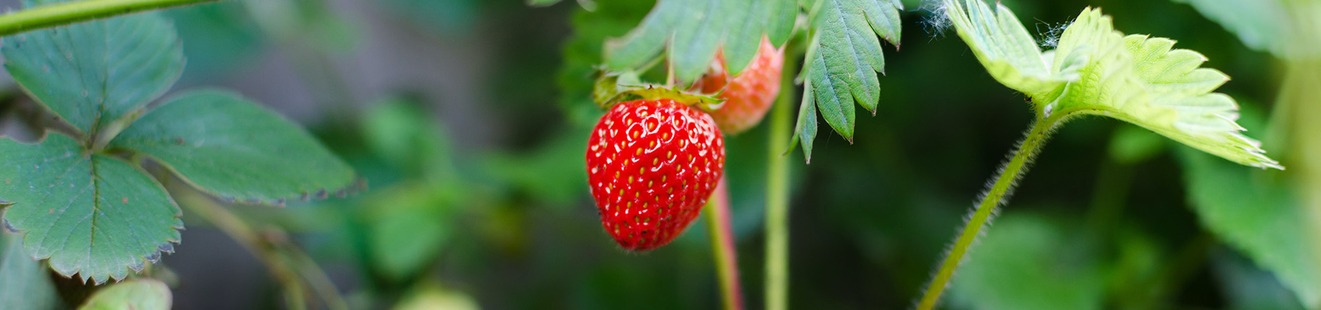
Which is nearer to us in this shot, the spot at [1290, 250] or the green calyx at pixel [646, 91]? the green calyx at pixel [646, 91]
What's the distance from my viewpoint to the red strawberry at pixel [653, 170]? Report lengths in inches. approximately 5.2 in
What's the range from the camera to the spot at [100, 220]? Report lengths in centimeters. approximately 13.0 cm
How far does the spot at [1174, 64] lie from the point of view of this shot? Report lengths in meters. approximately 0.124 m
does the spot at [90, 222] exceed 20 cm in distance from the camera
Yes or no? no
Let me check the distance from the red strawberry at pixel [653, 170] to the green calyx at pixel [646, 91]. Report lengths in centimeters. approximately 1.3 cm
